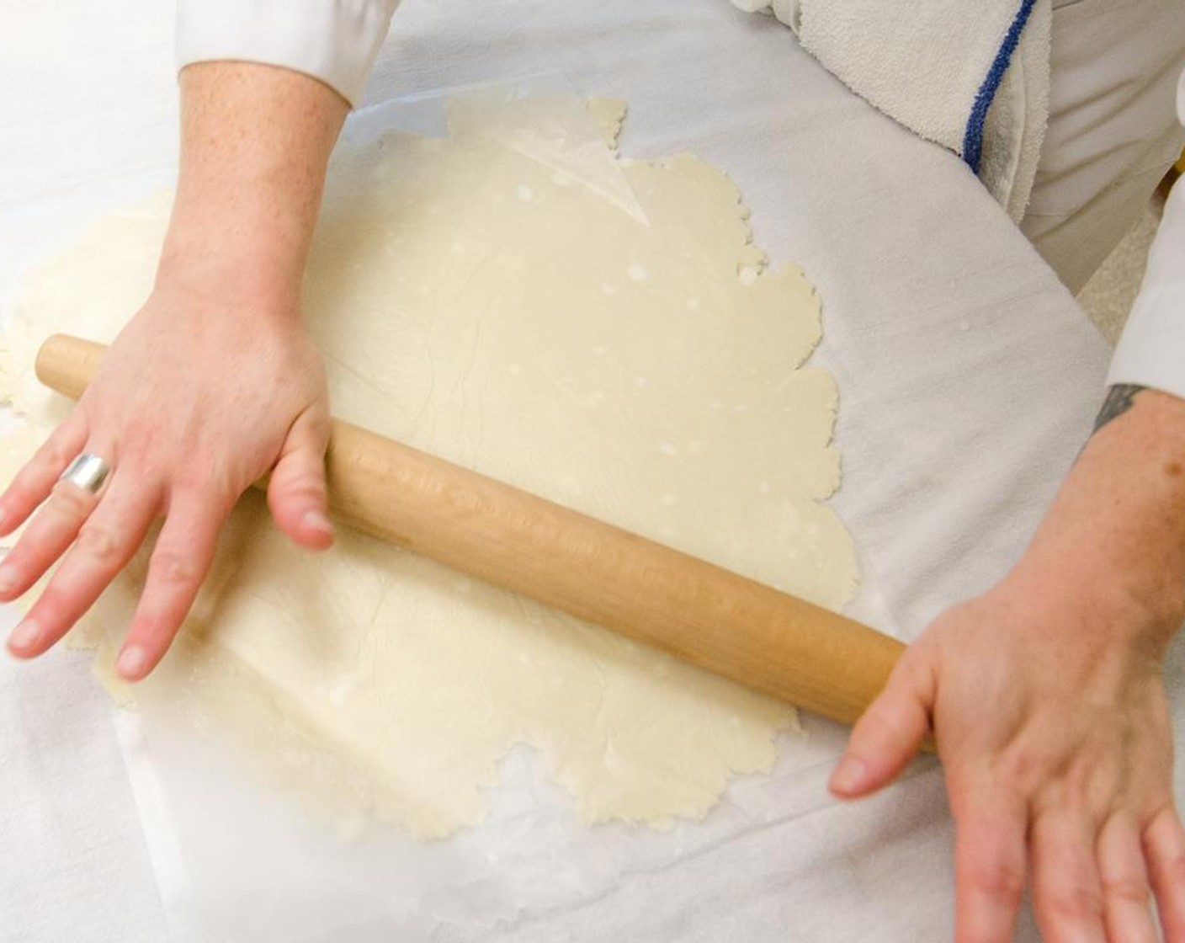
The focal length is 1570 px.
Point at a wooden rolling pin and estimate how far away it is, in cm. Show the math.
Location: (582, 566)
Endpoints: (43, 353), (879, 684)
Span in the image = √((879 − 43)² + (684 − 353)²) = 899 px
Actual span ≈ 41.0 cm
Depth = focal length × actual span / span in the image = 1570 × 41.0 / 899 = 71.6 cm
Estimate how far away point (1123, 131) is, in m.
0.939
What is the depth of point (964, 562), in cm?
77.9
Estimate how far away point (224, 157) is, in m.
0.789
